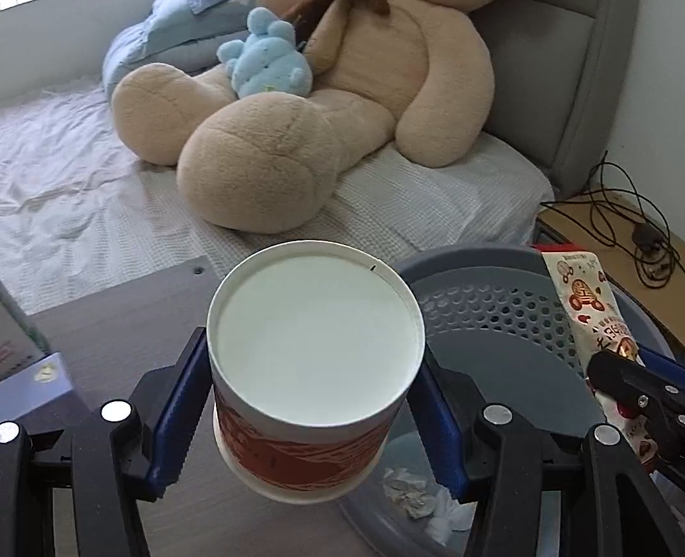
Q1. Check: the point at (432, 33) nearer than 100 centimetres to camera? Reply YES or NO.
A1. YES

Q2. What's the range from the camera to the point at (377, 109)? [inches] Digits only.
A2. 28.4

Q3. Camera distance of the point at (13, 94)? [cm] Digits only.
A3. 103.5

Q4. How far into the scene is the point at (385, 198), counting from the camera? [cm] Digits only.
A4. 61.7

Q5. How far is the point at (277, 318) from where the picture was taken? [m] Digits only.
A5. 0.094

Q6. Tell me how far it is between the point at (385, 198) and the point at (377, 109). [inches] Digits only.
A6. 9.0

